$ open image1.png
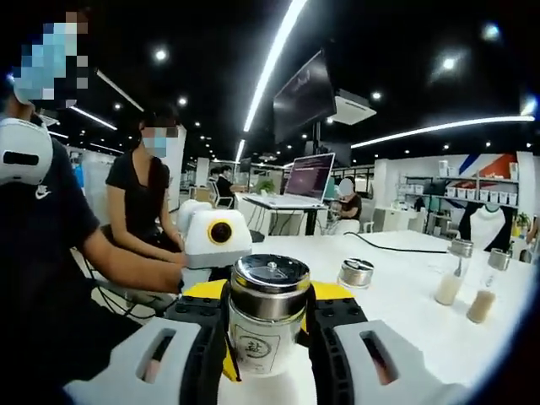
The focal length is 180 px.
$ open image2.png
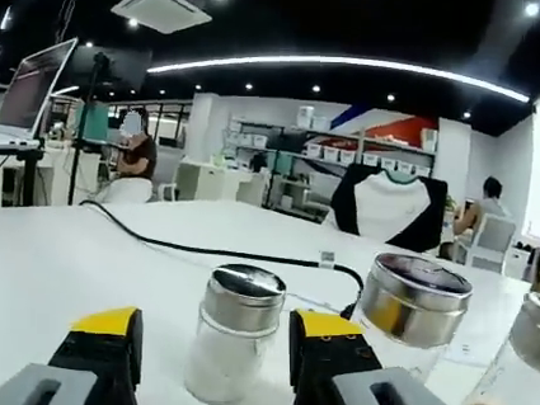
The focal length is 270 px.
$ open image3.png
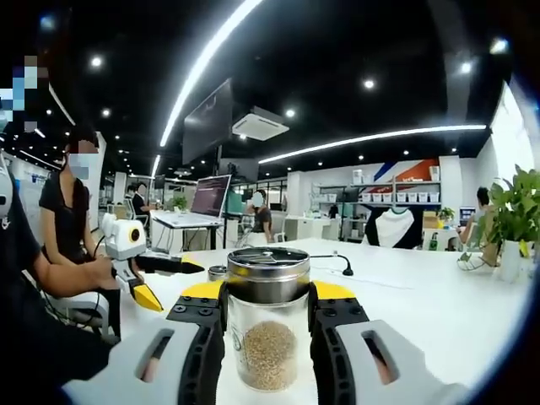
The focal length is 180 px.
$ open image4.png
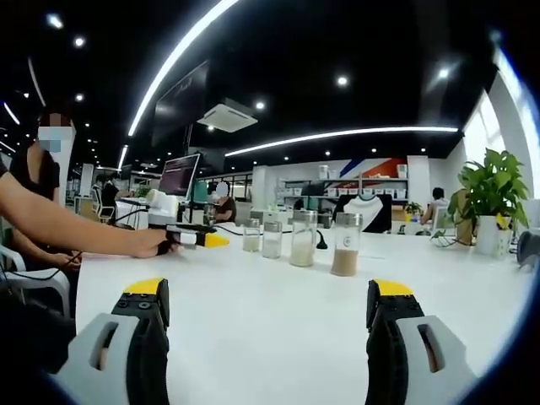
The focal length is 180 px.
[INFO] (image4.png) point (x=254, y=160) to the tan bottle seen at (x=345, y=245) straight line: 590.3 cm
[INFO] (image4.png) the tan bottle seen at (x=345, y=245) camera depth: 29.9 cm
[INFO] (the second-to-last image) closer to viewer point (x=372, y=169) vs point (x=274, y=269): point (x=274, y=269)
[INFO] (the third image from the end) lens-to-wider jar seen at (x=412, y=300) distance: 8.9 cm
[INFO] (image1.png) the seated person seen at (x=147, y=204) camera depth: 64.4 cm
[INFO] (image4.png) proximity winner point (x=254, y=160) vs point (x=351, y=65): point (x=351, y=65)
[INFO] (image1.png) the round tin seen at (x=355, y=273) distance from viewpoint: 17.9 cm
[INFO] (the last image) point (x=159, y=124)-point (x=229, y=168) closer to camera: point (x=159, y=124)
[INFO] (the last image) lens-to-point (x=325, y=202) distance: 535.9 cm
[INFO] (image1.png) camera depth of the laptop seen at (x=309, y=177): 85.4 cm
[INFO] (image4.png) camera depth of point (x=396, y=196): 370.7 cm
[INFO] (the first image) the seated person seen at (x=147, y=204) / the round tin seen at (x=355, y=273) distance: 77.9 cm
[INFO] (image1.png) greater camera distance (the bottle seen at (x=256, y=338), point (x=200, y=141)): point (x=200, y=141)
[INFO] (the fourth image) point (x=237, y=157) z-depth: 580.9 cm
